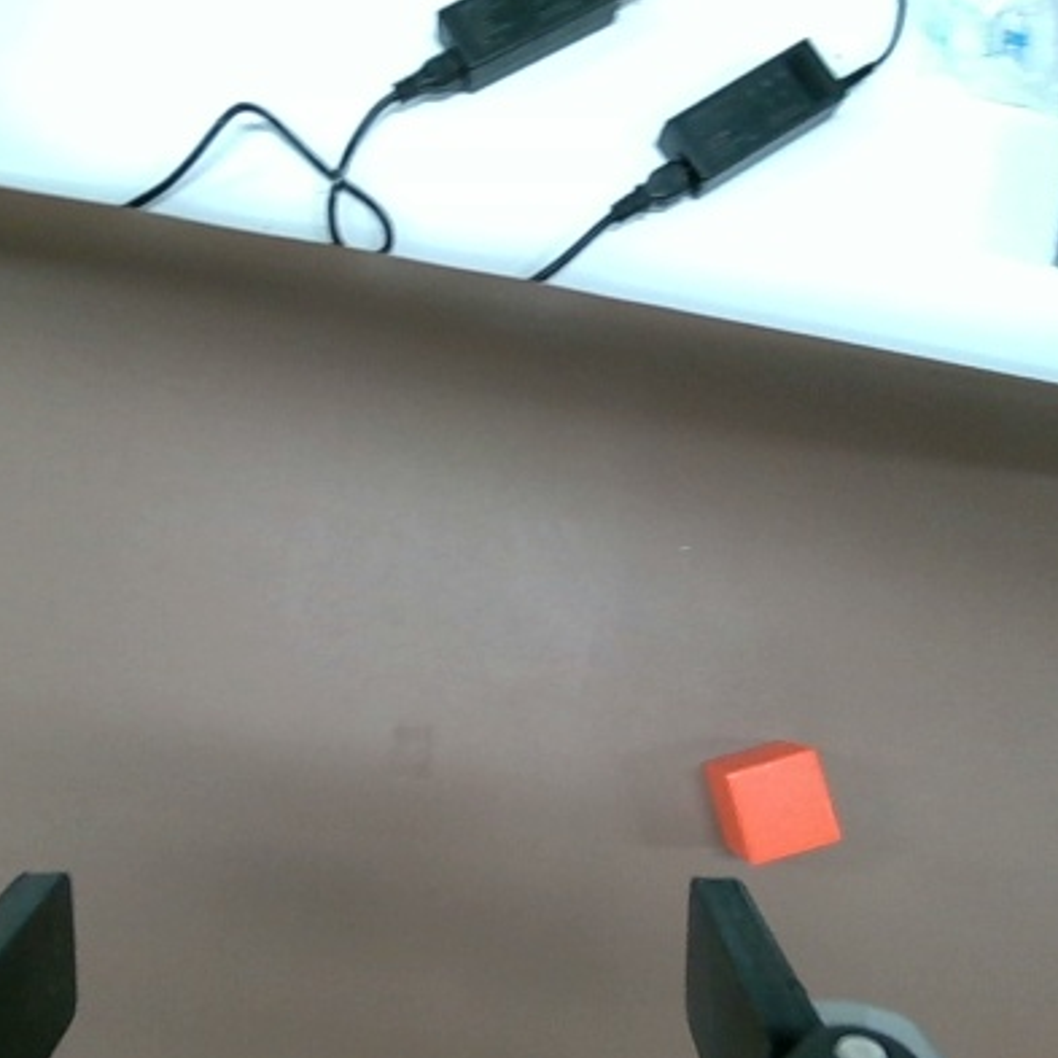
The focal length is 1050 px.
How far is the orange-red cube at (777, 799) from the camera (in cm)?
53.9
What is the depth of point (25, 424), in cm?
61.1
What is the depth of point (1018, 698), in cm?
59.5
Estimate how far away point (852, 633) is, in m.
0.599
